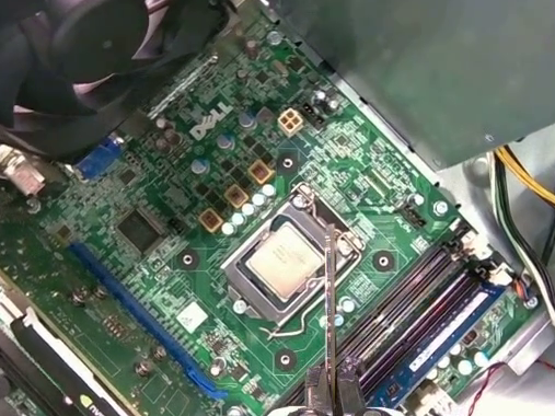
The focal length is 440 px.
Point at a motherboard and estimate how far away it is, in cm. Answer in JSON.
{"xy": [159, 260], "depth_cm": 23.4}
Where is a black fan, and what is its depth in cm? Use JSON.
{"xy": [61, 24], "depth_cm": 12.3}
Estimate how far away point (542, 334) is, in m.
0.24
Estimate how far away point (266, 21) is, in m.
0.24
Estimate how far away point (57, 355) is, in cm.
16.0
